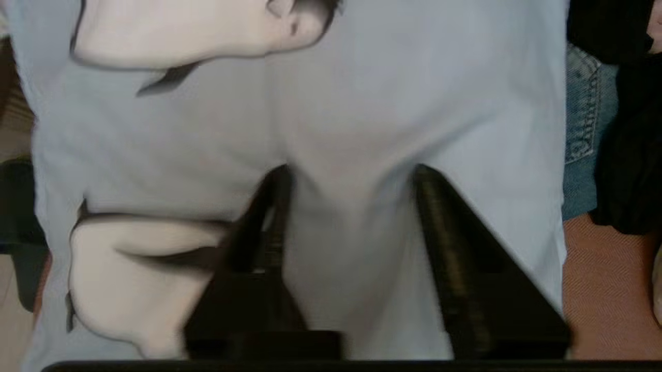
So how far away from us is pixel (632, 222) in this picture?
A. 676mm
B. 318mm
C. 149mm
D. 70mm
B
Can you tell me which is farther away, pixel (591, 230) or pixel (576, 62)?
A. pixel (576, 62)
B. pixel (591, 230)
B
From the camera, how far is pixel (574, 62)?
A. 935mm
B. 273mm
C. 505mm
B
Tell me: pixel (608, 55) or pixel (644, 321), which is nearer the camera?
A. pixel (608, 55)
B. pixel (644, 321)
A
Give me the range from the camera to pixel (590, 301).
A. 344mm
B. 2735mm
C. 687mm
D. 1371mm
A
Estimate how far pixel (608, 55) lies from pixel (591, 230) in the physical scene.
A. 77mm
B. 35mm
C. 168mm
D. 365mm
C
